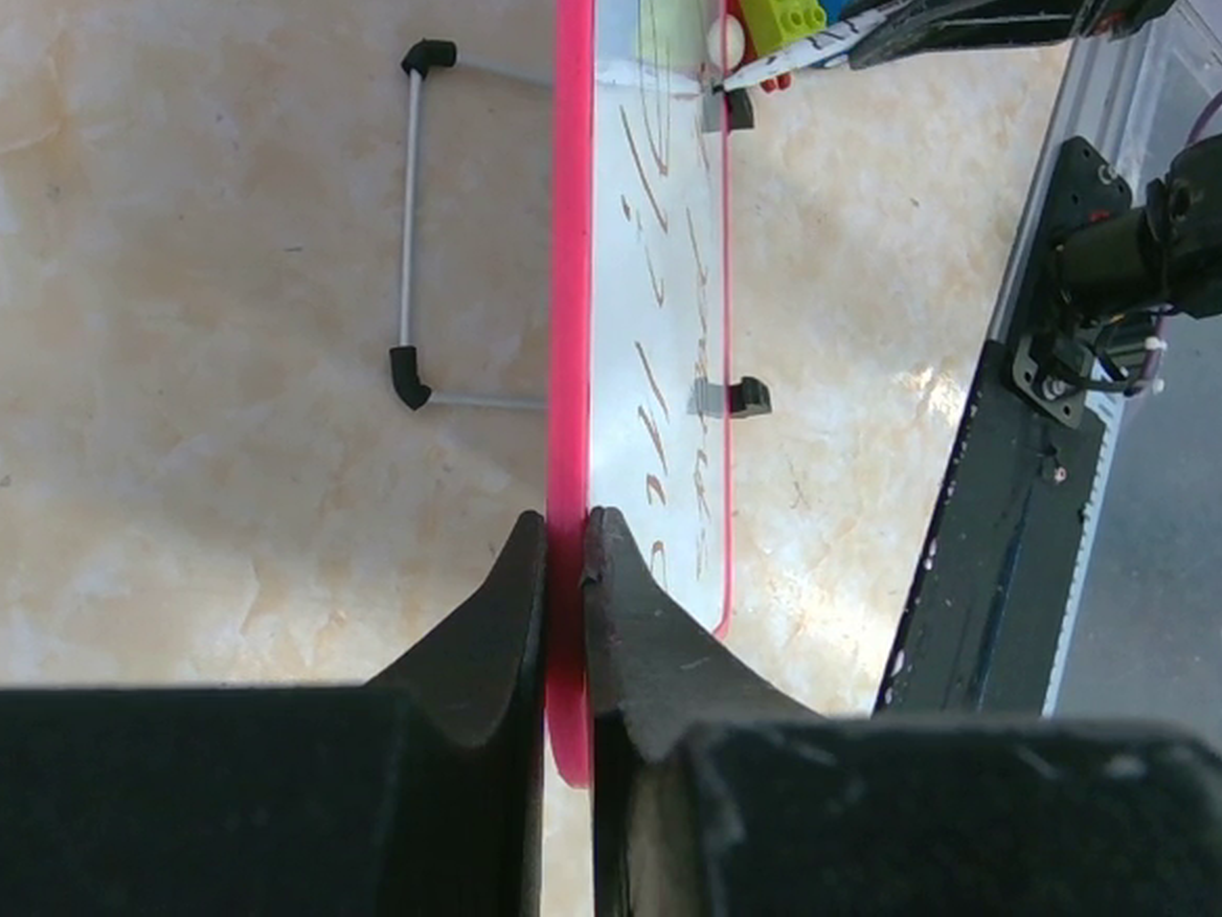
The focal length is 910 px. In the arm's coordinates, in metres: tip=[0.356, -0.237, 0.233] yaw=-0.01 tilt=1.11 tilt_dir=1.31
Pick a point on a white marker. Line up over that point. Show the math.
White marker: at (831, 42)
Where the gripper would land: (315, 560)
Error right in the picture ≈ 0.164 m
Error up in the picture ≈ 0.197 m
Picture right, in the arm's axes = (cos(yaw), sin(yaw)) = (cos(-0.01), sin(-0.01)) = (1.000, -0.010)
Picture up, in the arm's axes = (-sin(yaw), cos(yaw)) = (0.010, 1.000)
Move = error right × picture right + error up × picture up = 0.164 × (1.000, -0.010) + 0.197 × (0.010, 1.000) = (0.166, 0.195) m
Target = tip + move = (0.356, -0.237) + (0.166, 0.195) = (0.522, -0.042) m
Distance to move = √(0.166² + 0.195²) = 0.256 m
Lined up to begin with (within 0.02 m)? 0.256 ≥ 0.02, so no
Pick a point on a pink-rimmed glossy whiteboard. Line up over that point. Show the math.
Pink-rimmed glossy whiteboard: at (603, 426)
Where the gripper would land: (315, 560)
Error right in the picture ≈ 0.005 m
Error up in the picture ≈ 0.017 m
Picture right, in the arm's axes = (cos(yaw), sin(yaw)) = (cos(-0.01), sin(-0.01)) = (1.000, -0.010)
Picture up, in the arm's axes = (-sin(yaw), cos(yaw)) = (0.010, 1.000)
Move = error right × picture right + error up × picture up = 0.005 × (1.000, -0.010) + 0.017 × (0.010, 1.000) = (0.005, 0.017) m
Target = tip + move = (0.356, -0.237) + (0.005, 0.017) = (0.361, -0.220) m
Distance to move = √(0.005² + 0.017²) = 0.018 m
Lined up to begin with (within 0.02 m)? 0.018 < 0.02, so yes
